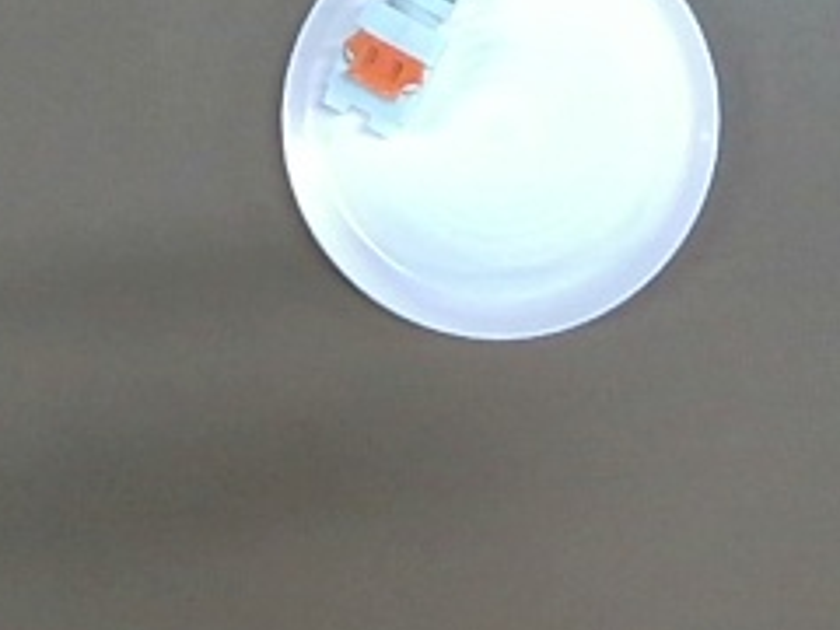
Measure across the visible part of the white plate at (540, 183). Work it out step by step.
Physical span: about 18.3 cm
Opposite edges: (285, 120), (715, 120)
Span in pixels = 715 - 285 = 430 px
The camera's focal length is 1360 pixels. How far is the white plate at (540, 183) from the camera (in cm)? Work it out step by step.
Depth = focal length * physical span / span in pixels = 1360 * 18.3 / 430 = 57.9 cm
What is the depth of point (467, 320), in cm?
58.8
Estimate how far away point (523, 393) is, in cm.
60.4
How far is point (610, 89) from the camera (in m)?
0.582
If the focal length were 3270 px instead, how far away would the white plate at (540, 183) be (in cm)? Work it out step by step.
Depth = focal length * physical span / span in pixels = 3270 * 18.3 / 430 = 139.2 cm
